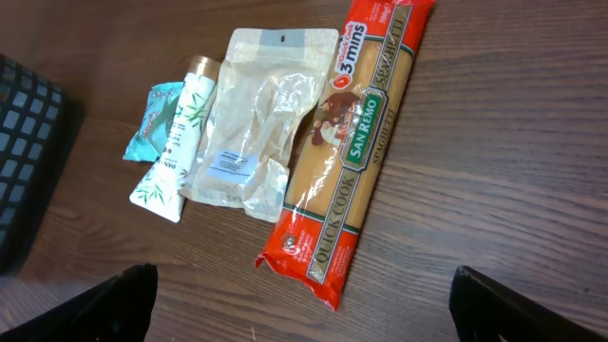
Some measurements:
Question: Am I, at my fingertips, closer than 3 in to the long packet at (x=309, y=250)? Yes or no?
Answer: No

Question: Am I, at my fingertips, closer than 8 in to the teal packet at (x=146, y=145)? Yes or no?
Answer: No

